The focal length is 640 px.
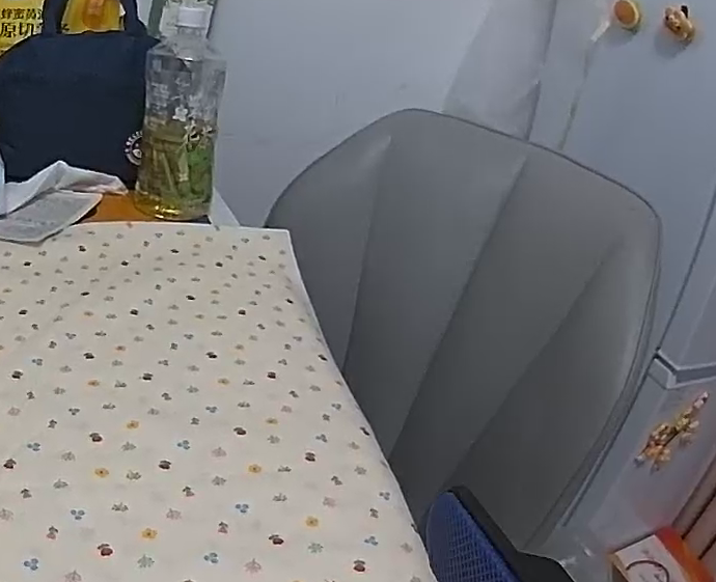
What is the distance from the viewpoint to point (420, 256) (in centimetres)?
74.6

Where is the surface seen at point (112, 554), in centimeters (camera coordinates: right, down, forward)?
(-11.5, 13.1, 27.9)

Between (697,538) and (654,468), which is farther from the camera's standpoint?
(697,538)

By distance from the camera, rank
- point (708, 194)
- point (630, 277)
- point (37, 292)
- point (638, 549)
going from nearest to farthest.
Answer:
1. point (37, 292)
2. point (630, 277)
3. point (708, 194)
4. point (638, 549)

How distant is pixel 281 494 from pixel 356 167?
1.625 ft

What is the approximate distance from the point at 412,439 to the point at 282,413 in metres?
0.37

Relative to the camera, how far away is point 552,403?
596 millimetres

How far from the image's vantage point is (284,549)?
315mm

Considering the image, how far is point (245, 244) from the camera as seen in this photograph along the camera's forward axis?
64.2 centimetres

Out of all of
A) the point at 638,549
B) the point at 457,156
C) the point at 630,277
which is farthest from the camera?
the point at 638,549

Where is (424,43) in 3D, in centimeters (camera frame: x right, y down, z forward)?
(15.0, -47.0, 117.0)

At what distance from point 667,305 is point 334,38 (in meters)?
0.75

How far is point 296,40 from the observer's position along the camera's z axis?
1070mm

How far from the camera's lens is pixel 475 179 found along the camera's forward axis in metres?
0.73

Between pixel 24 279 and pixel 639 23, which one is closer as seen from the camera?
pixel 24 279

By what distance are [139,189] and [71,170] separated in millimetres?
85

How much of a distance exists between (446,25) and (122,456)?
1079 mm

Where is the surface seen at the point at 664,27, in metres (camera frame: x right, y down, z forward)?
(0.573, -0.449, 0.971)

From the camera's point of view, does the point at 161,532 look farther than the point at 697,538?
No

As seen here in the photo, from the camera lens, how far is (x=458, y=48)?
3.941ft

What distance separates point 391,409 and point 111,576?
1.724 feet

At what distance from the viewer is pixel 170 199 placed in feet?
2.21

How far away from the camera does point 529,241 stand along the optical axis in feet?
2.23
